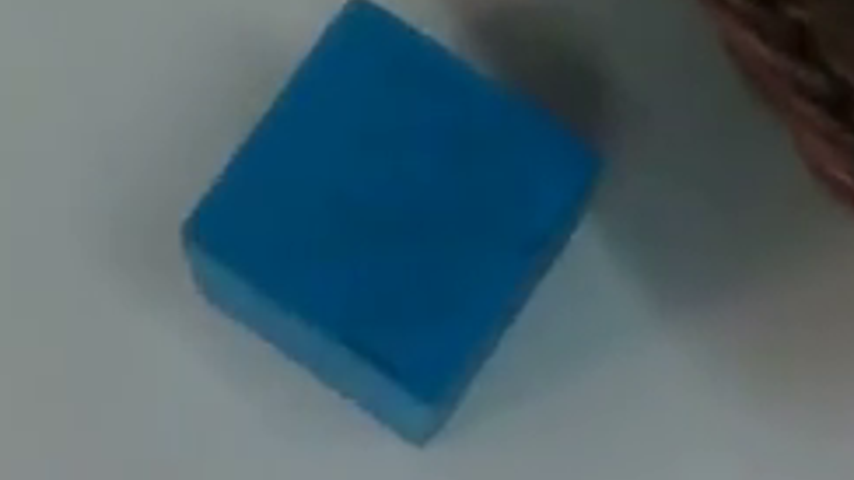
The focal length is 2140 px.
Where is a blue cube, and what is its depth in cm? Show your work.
Pixel: (397, 208)
Edges: (258, 126), (524, 307)
Span in the image = √((524 − 258)² + (307 − 126)²) = 322 px
Physical span ≈ 5.0 cm
Depth = focal length × physical span / span in the image = 2140 × 5.0 / 322 = 33.2 cm
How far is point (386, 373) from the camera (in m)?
0.325
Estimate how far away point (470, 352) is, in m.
0.325
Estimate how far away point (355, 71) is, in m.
0.338
